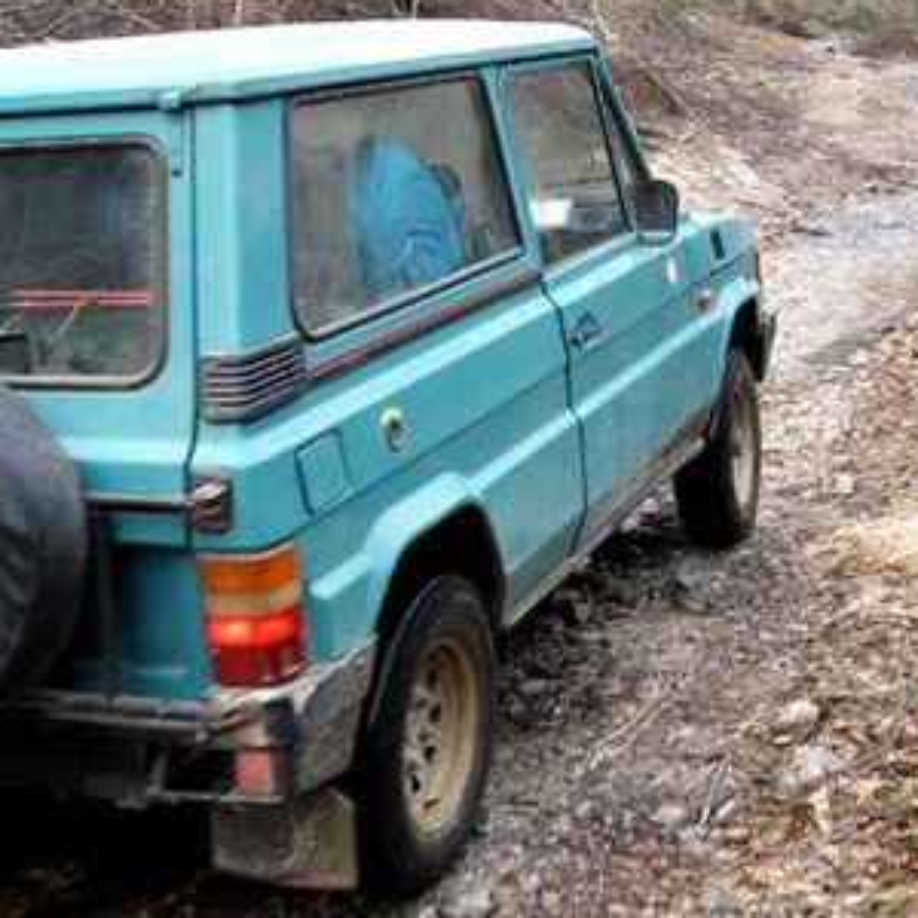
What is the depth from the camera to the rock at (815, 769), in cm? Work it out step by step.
Edge pixels: (783, 767), (841, 766)
True span across the line of sight ≈ 15.6 cm
Span in the image = √((841 - 783)² + (767 - 766)²) = 58 px
Focal length ≈ 1670 px
Depth = focal length × true span / span in the image = 1670 × 15.6 / 58 = 449.2 cm
